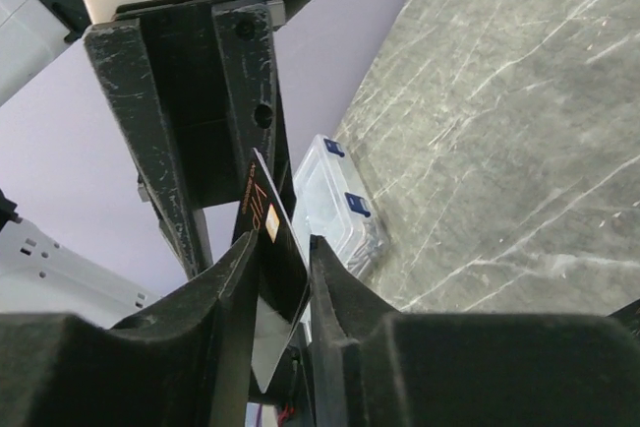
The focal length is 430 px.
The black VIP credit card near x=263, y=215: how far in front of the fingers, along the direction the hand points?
Around 7 mm forward.
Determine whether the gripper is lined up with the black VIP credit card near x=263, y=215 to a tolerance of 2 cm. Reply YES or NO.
YES.
